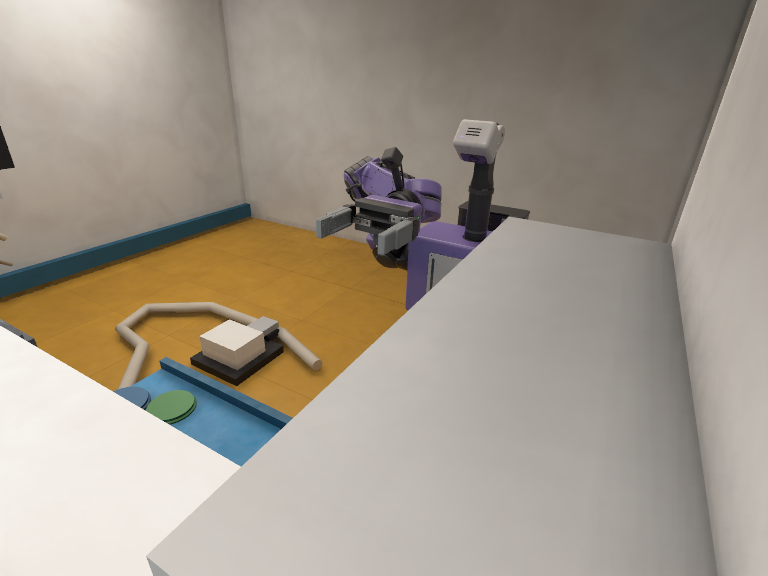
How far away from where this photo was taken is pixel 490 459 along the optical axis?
0.637ft

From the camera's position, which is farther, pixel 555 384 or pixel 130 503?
pixel 130 503

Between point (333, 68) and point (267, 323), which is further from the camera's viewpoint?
point (333, 68)

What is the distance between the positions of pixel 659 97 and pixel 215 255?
12.137 feet

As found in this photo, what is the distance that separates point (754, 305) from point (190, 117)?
4.737 m

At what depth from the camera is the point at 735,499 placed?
153 mm

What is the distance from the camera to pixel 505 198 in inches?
136.57

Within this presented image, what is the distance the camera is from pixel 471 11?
3.079 metres

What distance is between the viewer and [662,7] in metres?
2.566

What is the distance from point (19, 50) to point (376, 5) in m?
2.575

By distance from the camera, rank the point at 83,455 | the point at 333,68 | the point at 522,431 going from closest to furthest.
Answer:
the point at 522,431 → the point at 83,455 → the point at 333,68

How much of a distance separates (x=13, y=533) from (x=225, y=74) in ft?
15.823

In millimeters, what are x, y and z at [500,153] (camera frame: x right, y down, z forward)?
(927, -1070, 3354)

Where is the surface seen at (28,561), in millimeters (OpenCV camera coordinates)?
(-294, 226, 349)

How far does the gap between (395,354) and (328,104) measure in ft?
13.516

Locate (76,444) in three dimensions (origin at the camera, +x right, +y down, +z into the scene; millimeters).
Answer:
(-334, 170, 458)

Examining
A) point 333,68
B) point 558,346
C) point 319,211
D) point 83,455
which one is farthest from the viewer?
point 319,211

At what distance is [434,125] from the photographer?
3.531 meters

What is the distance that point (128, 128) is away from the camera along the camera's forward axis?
11.935ft

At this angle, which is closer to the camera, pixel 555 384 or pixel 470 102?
pixel 555 384

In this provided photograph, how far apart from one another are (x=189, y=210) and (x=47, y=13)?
5.985ft

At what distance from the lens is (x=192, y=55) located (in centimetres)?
398.0

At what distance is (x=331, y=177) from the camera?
424.9cm
